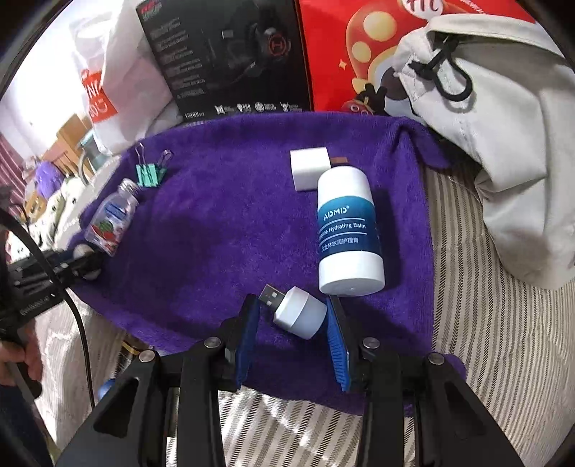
Operator: would the purple towel at (226, 226) travel farther from the camera or closer to it on its way to the white USB plug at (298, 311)?
Robot: closer
Operator: Is the white USB plug narrower than 3.8 centimetres or not? Reply YES or NO.
Robot: YES
Operator: In the displayed image, does the white USB plug lie down or up relative to the purple towel at (226, 226)?
Robot: down
